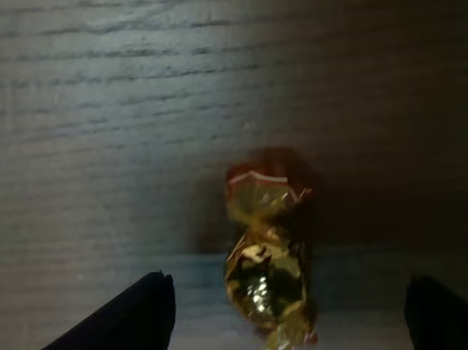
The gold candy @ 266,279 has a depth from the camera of 10 cm.
